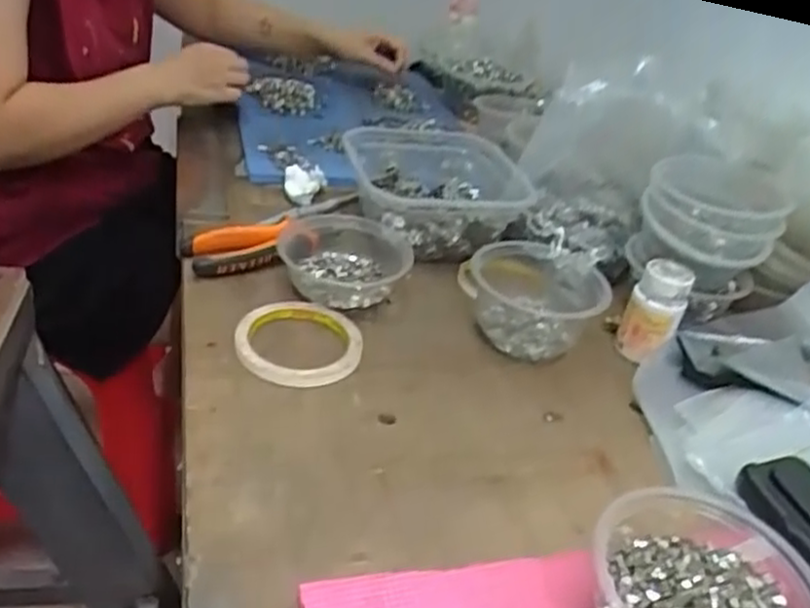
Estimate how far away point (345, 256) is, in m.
0.628
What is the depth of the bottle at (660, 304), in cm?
61.5
